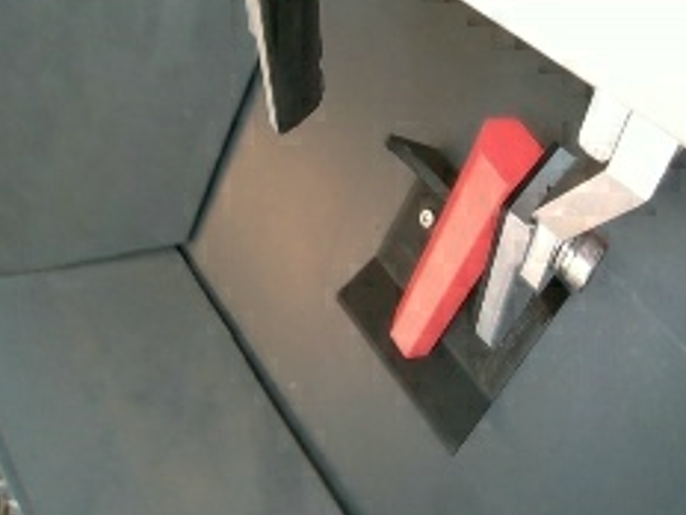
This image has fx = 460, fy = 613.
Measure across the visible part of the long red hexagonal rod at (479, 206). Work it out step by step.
Physical size ≈ 14.8 cm
Edge pixels: (405, 356), (520, 125)
Size in the image = √((520 − 405)² + (356 − 125)²) = 258 px
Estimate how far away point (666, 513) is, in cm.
28.0
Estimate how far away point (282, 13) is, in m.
0.13
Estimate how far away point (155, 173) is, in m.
0.44
